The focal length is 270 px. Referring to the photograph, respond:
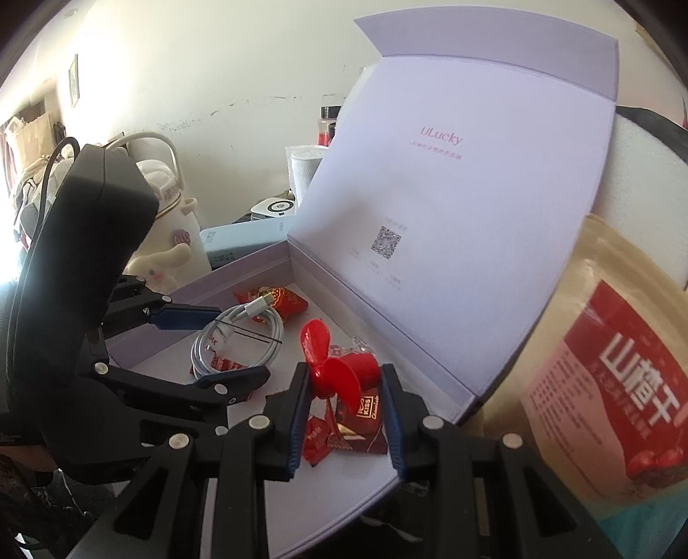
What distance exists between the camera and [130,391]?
0.08 meters

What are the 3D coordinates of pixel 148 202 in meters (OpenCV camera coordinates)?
(-0.046, -0.019, 0.050)

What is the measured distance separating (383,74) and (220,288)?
263 mm

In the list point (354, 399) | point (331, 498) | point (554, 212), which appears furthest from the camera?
point (331, 498)

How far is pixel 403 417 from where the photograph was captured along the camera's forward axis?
76mm

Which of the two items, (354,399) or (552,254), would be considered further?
(552,254)

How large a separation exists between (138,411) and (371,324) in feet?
0.54

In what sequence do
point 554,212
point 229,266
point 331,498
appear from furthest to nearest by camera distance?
point 229,266 > point 331,498 > point 554,212

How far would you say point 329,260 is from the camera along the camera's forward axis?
0.750ft

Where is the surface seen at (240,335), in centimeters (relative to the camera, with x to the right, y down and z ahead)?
(-9.9, 5.2, 24.1)

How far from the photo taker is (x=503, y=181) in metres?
0.14

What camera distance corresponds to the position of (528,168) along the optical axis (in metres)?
0.12

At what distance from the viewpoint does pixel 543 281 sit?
118mm

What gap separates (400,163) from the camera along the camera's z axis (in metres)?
0.19

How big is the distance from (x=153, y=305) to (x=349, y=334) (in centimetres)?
16.3

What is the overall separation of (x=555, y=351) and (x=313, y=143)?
1.568 feet

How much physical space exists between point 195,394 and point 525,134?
0.776 feet

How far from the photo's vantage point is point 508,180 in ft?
0.44

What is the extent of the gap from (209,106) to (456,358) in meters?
0.69

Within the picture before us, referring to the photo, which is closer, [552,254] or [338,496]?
[552,254]

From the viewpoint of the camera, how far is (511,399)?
4.22 inches

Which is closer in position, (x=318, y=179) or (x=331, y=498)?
(x=331, y=498)

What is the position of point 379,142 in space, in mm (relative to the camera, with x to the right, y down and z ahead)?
(29, -113, 200)
